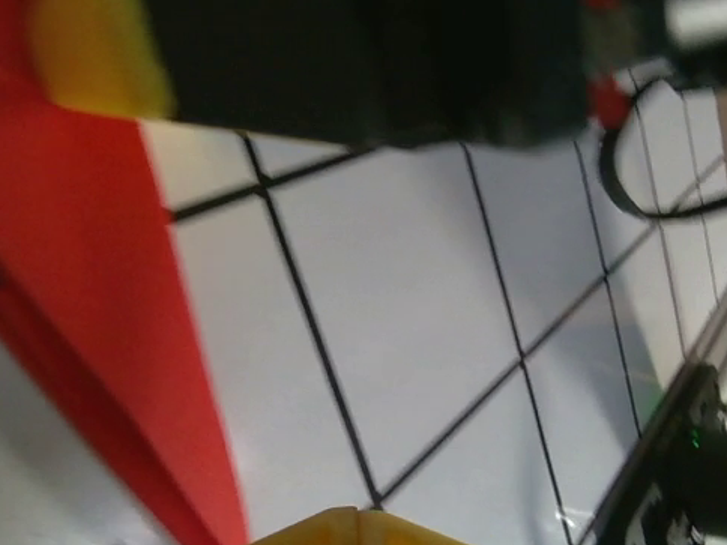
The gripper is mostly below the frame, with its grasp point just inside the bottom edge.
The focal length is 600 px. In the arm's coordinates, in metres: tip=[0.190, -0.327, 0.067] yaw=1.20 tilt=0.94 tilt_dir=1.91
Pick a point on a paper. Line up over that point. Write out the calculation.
Paper: pixel (62, 248)
Going straight down, the gripper lands at: (169, 493)
Error right in the picture ≈ -0.026 m
Error up in the picture ≈ 0.051 m
Picture right, in the arm's axes = (cos(yaw), sin(yaw)) = (cos(1.20), sin(1.20)) = (0.362, 0.932)
Picture up, in the arm's axes = (-sin(yaw), cos(yaw)) = (-0.932, 0.362)
Move = error right · picture right + error up · picture up = -0.026 · (0.362, 0.932) + 0.051 · (-0.932, 0.362) = (-0.057, -0.006) m
New position = tip + move = (0.190, -0.327) + (-0.057, -0.006) = (0.133, -0.333) m
Length of the move = √((-0.057)² + (-0.006)²) = 0.057 m
Already lined up (within 0.02 m)? 0.057 ≥ 0.02, so no
